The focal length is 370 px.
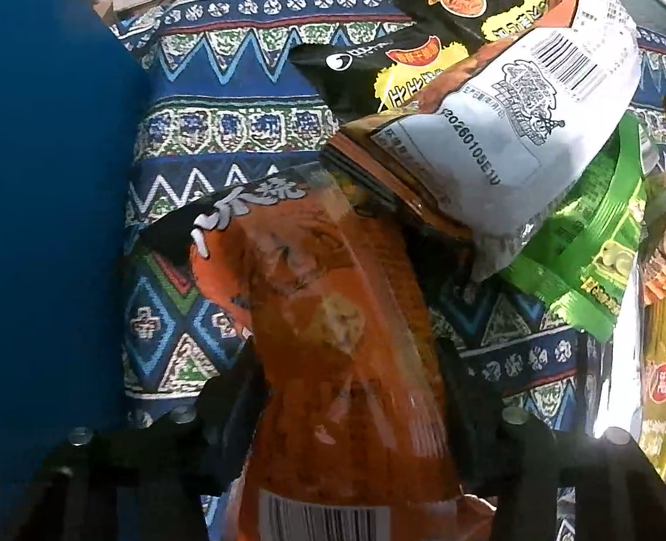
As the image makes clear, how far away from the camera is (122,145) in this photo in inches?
5.49

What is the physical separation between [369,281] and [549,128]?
70mm

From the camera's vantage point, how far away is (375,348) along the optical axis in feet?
0.28

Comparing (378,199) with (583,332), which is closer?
(378,199)

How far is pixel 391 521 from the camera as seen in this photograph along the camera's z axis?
0.07 meters

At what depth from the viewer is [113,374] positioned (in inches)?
5.16

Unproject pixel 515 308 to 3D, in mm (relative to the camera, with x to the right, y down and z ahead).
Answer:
(89, 19, 162)

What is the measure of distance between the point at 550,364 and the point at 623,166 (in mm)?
103

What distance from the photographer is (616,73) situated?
0.283 feet

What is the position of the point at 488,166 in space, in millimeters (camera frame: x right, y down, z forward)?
(42, -28, 90)

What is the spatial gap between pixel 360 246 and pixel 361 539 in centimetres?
7.4

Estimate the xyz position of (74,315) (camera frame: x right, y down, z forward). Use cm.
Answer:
(-9.6, 1.8, 11.1)

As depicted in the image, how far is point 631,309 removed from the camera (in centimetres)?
12.5

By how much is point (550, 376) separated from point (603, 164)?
10.7cm

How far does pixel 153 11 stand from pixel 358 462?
25.5 cm

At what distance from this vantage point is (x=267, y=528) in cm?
7.0

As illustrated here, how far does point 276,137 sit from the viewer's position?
0.16 metres

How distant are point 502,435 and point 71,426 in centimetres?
13.7

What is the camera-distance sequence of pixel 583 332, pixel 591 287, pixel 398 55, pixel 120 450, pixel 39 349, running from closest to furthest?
pixel 120 450, pixel 39 349, pixel 591 287, pixel 398 55, pixel 583 332

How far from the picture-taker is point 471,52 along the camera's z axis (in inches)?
5.61

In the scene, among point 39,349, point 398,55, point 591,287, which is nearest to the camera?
point 39,349

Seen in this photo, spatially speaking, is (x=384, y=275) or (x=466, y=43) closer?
(x=384, y=275)
